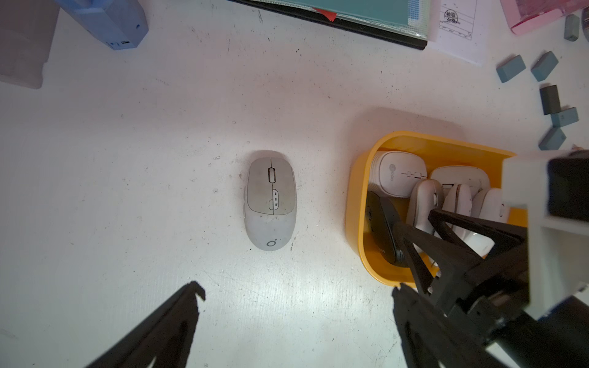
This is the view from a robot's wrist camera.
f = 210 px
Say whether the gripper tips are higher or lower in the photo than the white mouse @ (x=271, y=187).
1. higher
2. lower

2

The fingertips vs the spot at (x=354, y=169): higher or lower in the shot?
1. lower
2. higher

1

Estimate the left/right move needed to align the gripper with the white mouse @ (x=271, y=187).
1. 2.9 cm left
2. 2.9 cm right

1

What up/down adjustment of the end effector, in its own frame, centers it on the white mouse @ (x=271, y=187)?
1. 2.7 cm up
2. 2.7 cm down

2

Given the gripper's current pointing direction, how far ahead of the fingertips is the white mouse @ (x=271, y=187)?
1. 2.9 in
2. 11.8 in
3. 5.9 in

3

